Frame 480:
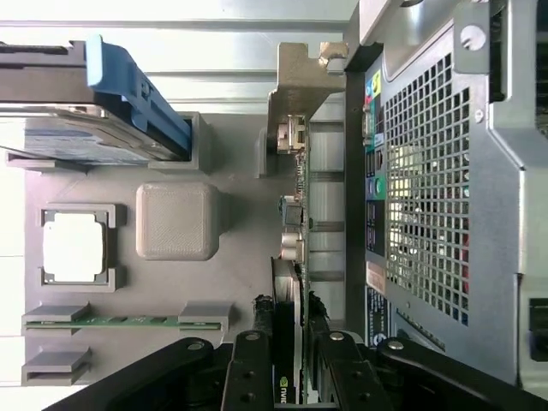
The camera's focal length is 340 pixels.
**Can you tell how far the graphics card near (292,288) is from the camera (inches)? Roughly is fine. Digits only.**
6

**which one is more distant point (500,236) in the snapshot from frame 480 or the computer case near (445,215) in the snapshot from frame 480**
computer case near (445,215) in the snapshot from frame 480

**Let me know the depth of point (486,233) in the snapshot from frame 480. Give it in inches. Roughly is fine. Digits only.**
5

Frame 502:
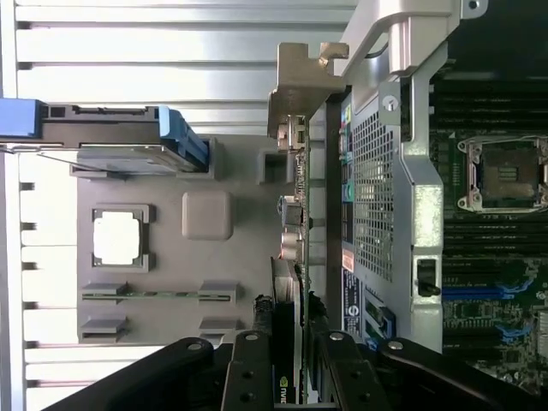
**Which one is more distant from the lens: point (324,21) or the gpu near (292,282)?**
point (324,21)

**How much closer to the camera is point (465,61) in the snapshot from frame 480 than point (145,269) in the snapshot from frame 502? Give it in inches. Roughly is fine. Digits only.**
8

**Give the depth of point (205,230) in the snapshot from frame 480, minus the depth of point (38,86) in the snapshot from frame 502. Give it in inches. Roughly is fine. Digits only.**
-8

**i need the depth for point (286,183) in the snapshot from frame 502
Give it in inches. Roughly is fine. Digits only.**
13

